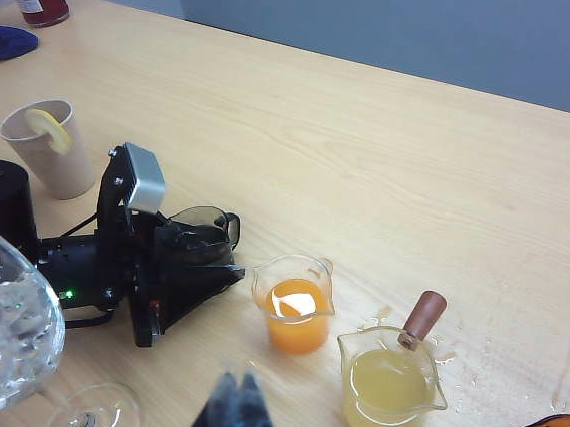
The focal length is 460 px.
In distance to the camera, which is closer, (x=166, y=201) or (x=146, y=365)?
(x=146, y=365)

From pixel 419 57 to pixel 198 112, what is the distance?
1.346m

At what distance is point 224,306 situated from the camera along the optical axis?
0.406 meters

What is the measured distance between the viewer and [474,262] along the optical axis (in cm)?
41.4

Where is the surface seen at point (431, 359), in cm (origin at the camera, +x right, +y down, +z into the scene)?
(10.8, 10.8, 34.1)

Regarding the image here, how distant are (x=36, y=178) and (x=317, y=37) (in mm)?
1662

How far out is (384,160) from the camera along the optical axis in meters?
0.525

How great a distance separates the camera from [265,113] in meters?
0.617

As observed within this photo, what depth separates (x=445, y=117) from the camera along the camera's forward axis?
1.869 ft

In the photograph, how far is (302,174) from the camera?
52.1cm

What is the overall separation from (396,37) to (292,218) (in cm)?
149.6

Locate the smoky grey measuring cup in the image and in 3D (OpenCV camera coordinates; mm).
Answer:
(199, 229), at (-77, 14, 408)

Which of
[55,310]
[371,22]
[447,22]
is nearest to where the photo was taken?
[55,310]

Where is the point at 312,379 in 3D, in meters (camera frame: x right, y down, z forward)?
(0.021, 0.127, 0.353)

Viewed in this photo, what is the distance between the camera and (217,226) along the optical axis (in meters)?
0.414

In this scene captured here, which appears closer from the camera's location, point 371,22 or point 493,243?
point 493,243

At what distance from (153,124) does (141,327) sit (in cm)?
36.9

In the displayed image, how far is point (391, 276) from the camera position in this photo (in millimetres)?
411
